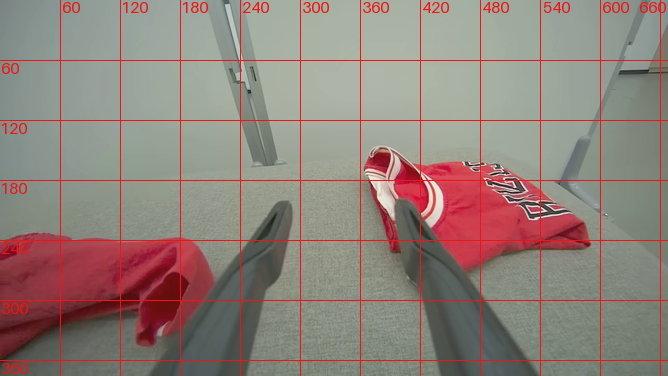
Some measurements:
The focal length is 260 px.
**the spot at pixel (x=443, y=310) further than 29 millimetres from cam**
Yes

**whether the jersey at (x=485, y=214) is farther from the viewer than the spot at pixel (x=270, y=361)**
Yes

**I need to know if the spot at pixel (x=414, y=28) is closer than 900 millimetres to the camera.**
Yes

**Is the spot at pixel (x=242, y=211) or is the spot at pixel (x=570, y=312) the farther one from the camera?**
The spot at pixel (x=242, y=211)

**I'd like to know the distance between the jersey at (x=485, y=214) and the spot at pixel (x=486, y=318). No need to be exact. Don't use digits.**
Two hundred forty-three millimetres

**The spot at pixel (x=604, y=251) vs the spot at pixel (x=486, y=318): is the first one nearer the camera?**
No

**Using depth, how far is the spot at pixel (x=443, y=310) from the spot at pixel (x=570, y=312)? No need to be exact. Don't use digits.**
Two hundred twenty-four millimetres

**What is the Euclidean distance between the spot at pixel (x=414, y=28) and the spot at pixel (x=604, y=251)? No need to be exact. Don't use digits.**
Five hundred seventy-six millimetres

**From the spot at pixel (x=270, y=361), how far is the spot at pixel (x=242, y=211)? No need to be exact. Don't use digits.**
One hundred ninety-five millimetres

